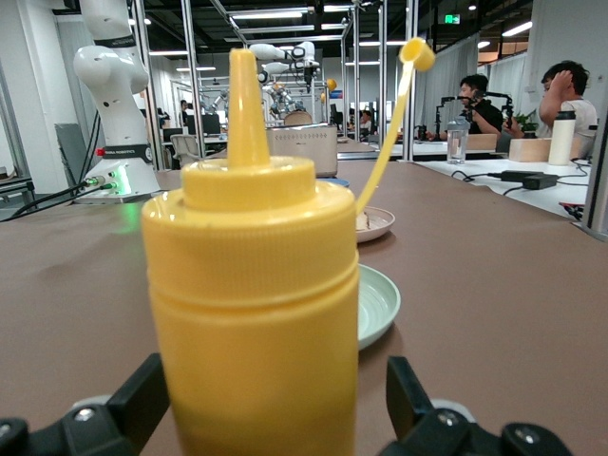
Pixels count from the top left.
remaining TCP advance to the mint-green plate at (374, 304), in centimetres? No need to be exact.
19 cm.
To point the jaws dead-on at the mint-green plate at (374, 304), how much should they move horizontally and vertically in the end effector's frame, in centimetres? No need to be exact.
8 cm right and 4 cm down.
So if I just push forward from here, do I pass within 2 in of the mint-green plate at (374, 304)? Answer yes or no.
No.
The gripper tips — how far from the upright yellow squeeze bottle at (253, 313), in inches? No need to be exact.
4 in.
